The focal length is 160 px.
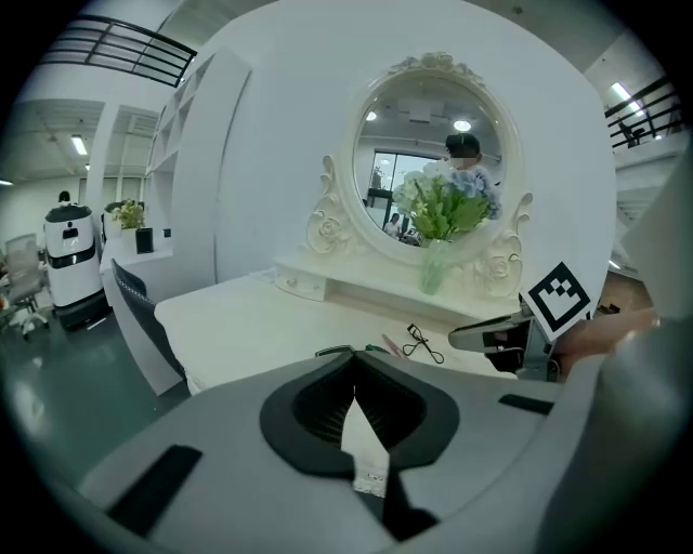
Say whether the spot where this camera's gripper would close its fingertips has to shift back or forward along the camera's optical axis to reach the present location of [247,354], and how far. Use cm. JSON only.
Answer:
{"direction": "forward", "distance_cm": 11.1}

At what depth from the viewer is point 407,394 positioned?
60 mm

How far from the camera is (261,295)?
405 millimetres

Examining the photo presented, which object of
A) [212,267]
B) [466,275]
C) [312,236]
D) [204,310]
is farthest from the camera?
[212,267]

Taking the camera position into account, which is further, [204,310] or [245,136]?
[245,136]

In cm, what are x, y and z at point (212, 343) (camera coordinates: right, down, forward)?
(-22.9, 11.6, 21.7)

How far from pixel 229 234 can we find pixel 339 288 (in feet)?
2.242

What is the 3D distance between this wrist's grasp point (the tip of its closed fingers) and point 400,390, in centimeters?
4.8

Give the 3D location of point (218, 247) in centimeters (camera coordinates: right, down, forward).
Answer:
(-74.6, -15.9, 78.2)

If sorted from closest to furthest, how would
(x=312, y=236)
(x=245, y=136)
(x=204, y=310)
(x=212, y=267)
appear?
1. (x=204, y=310)
2. (x=312, y=236)
3. (x=245, y=136)
4. (x=212, y=267)

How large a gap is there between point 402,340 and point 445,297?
0.162 m

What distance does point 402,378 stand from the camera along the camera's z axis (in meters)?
0.071

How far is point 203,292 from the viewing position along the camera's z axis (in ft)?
1.139

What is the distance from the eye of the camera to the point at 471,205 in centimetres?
26.1

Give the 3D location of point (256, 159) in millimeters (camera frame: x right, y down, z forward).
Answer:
(-416, -520, 586)

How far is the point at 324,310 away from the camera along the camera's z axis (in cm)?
40.0

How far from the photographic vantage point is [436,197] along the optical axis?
281 mm

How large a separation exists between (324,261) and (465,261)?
415 mm

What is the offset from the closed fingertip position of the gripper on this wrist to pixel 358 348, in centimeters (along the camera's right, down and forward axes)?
(1.0, 8.3, 17.6)

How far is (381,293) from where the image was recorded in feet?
1.570

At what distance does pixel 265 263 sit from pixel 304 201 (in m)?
0.322

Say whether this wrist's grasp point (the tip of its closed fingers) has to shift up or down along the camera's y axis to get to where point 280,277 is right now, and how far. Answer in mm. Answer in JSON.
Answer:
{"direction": "up", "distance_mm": 46}

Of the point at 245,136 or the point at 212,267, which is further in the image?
the point at 212,267

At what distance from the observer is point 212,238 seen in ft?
2.490

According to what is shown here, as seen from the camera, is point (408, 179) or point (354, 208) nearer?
point (408, 179)

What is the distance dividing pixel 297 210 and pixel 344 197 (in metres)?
0.214

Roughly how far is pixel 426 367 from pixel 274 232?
2.243 ft
